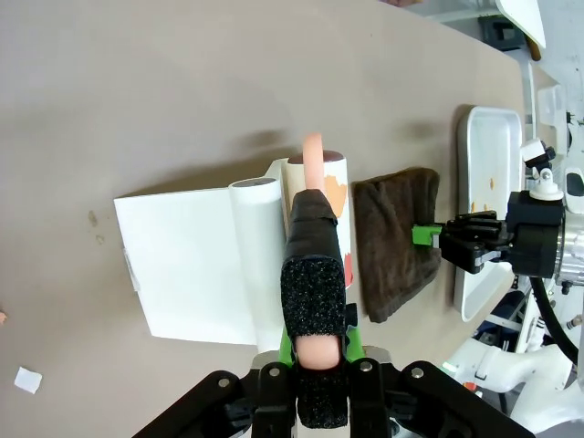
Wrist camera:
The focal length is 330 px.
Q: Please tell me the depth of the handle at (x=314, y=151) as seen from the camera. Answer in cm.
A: 15.9 cm
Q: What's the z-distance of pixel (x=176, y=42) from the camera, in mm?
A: 196 mm
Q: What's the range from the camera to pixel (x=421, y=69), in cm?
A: 36.0 cm
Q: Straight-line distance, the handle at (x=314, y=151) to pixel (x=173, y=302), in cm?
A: 13.2 cm
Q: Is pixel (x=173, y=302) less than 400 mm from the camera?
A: yep
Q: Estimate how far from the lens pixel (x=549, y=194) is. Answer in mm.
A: 263 mm
